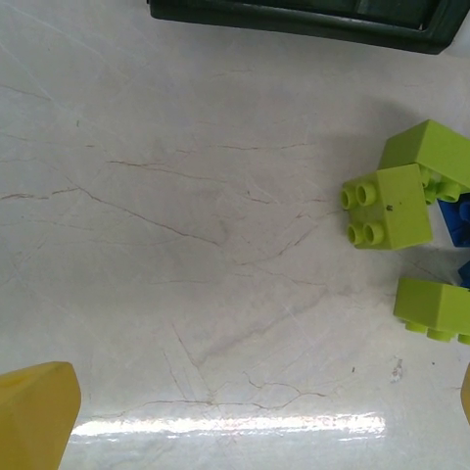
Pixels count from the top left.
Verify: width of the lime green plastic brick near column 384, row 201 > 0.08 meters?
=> nope
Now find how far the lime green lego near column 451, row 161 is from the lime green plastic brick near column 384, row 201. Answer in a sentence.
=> Measured point to point, the lime green plastic brick near column 384, row 201 and the lime green lego near column 451, row 161 are 0.036 meters apart.
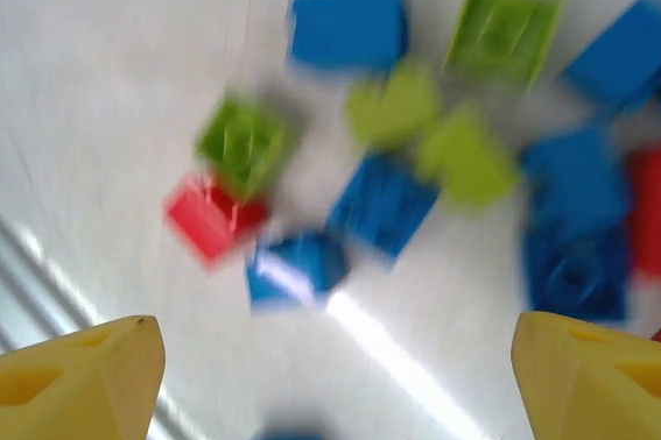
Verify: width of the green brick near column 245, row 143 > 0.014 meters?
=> yep
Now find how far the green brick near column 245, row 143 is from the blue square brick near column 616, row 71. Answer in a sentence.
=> Measured point to point, the blue square brick near column 616, row 71 and the green brick near column 245, row 143 are 0.133 meters apart.
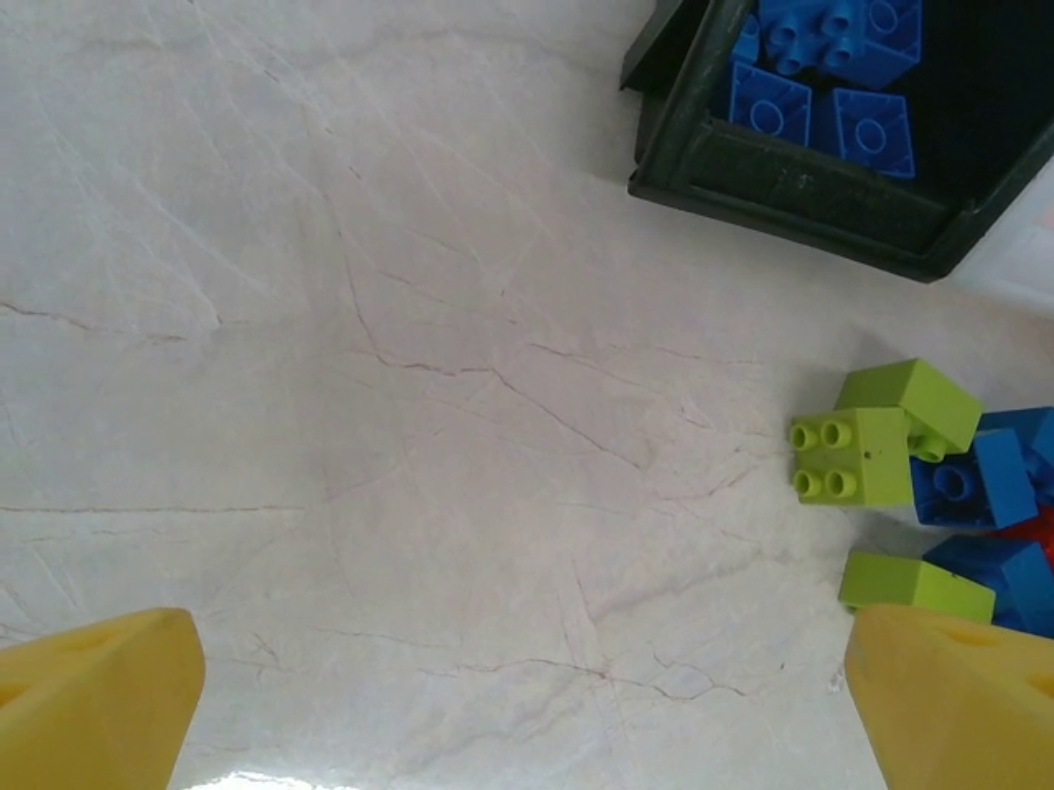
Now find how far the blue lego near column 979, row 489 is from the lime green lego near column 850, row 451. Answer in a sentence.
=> Measured point to point, the lime green lego near column 850, row 451 and the blue lego near column 979, row 489 are 0.055 meters apart.
